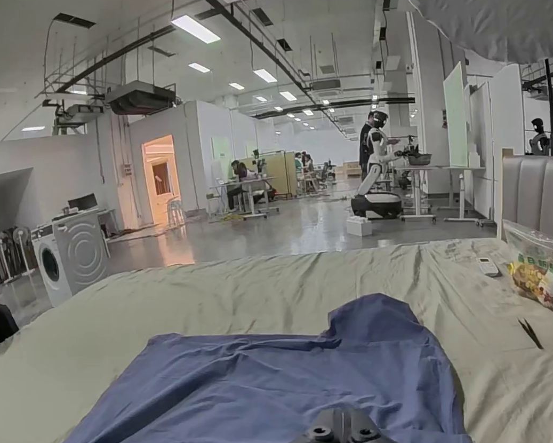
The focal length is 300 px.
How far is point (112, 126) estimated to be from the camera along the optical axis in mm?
7265

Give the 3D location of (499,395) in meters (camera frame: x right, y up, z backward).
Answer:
(0.327, -0.251, -0.309)

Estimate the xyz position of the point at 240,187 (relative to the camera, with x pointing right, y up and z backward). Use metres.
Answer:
(-0.828, 0.796, -6.999)

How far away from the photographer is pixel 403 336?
516mm

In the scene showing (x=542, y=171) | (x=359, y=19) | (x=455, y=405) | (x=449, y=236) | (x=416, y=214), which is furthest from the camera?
(x=359, y=19)

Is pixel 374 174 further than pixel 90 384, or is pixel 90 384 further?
pixel 374 174

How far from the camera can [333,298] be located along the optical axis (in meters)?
0.768

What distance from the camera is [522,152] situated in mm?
2044

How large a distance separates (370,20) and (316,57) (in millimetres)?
1832

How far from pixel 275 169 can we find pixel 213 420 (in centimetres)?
734.5

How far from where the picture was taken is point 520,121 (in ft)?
6.633

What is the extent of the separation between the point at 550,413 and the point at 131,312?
1105mm

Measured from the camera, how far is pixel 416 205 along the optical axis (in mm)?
4055

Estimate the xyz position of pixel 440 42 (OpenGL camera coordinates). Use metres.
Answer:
(3.007, 3.850, -4.962)

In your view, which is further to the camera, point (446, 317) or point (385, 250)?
point (385, 250)

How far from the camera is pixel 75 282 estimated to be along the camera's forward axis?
98.87 inches

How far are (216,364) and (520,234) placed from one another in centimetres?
70.8

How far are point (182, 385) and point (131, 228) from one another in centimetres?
800.8

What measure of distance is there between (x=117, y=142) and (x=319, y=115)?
207.60 inches

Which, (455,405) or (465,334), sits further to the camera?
(465,334)

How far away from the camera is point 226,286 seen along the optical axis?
987mm

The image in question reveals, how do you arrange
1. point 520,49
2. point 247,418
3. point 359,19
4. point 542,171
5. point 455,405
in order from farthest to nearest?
point 359,19 > point 520,49 > point 542,171 > point 247,418 > point 455,405

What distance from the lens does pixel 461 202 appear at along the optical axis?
356.8 centimetres
